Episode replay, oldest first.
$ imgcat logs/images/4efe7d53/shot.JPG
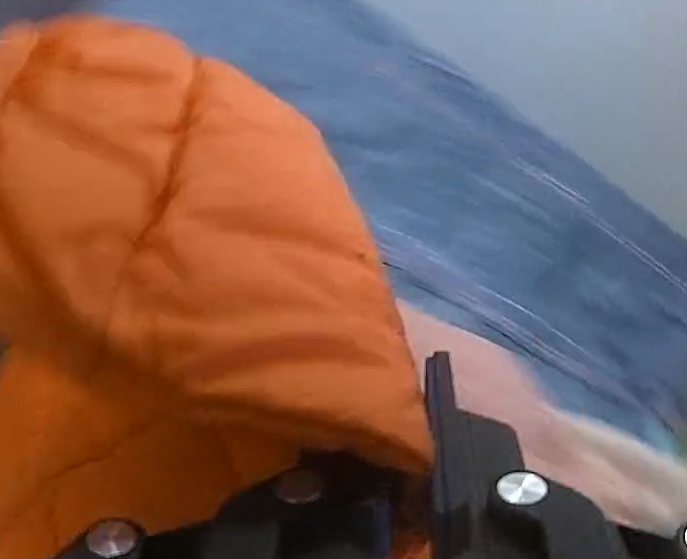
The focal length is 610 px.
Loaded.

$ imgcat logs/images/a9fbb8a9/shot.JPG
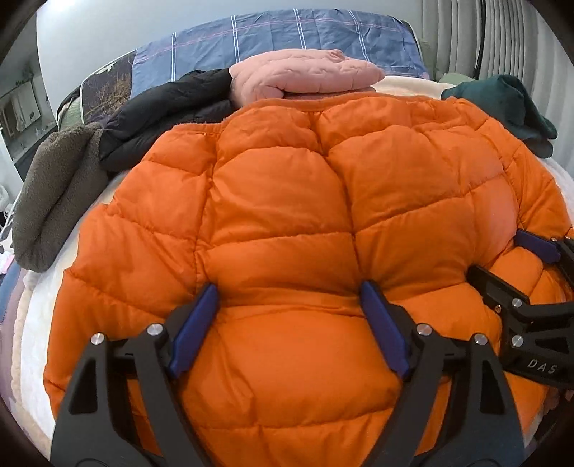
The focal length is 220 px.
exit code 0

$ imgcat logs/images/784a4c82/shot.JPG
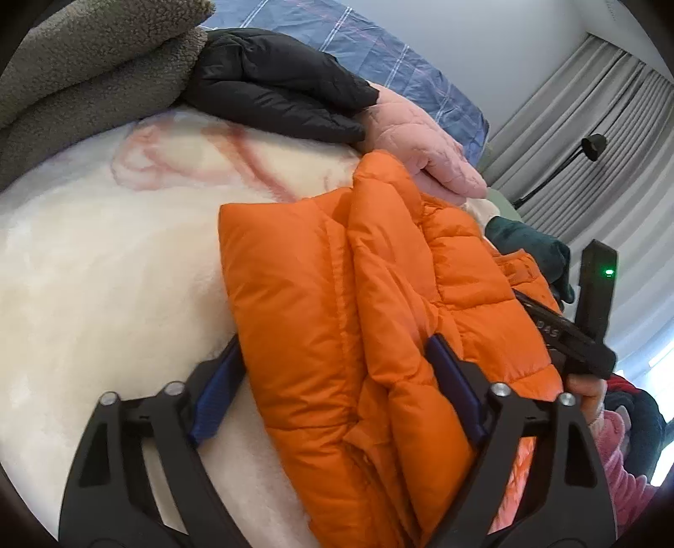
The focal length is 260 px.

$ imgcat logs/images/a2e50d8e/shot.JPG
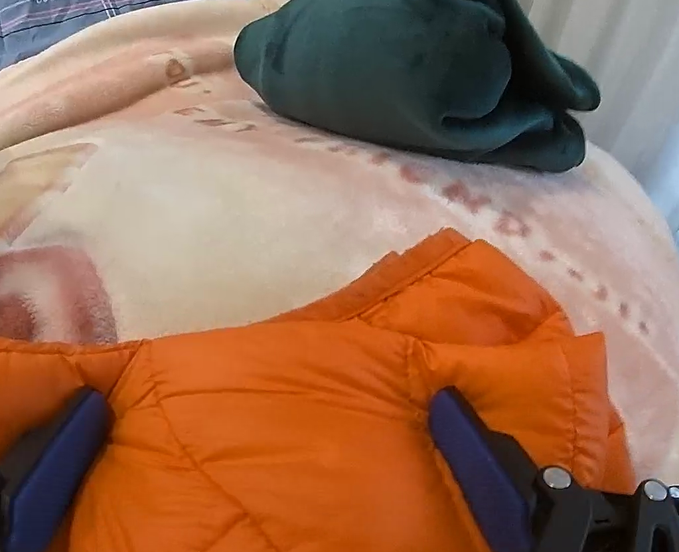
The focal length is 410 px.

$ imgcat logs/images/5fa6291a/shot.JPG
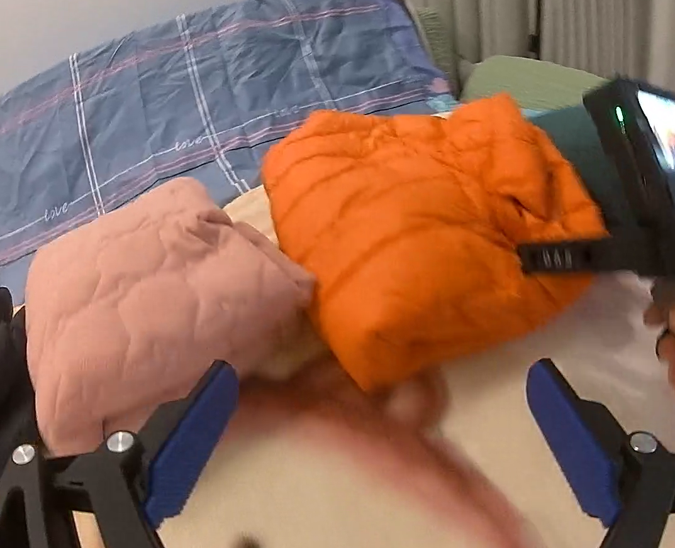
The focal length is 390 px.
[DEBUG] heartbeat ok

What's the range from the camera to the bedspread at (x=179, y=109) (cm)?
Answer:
82.1 cm
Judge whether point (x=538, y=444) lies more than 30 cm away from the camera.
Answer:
no
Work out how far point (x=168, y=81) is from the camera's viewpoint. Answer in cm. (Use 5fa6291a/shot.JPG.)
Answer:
81.5 cm
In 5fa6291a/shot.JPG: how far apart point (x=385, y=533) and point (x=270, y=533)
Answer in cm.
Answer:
5.6 cm
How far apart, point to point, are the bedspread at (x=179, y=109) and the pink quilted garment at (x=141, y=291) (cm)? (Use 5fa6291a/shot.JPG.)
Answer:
79.4 cm
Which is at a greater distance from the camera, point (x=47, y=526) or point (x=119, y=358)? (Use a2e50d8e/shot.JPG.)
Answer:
point (x=119, y=358)
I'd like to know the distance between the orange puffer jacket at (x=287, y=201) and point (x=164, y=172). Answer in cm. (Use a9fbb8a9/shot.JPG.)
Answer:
8.6 cm
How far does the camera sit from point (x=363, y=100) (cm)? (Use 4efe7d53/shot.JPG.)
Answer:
109.6 cm
